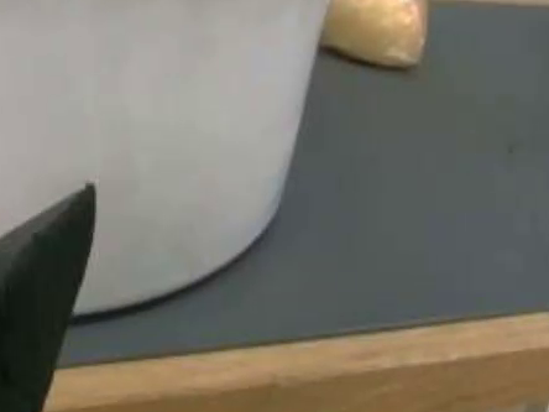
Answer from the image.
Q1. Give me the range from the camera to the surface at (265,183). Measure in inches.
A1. 9.6 in from the camera.

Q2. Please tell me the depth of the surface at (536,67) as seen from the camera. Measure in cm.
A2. 46.8 cm.

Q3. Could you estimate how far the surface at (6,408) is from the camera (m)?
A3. Roughly 0.094 m from the viewpoint.

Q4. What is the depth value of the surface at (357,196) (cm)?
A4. The depth is 29.2 cm.

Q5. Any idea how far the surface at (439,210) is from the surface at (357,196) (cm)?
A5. Close to 4.0 cm.

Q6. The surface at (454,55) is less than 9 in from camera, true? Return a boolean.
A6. false

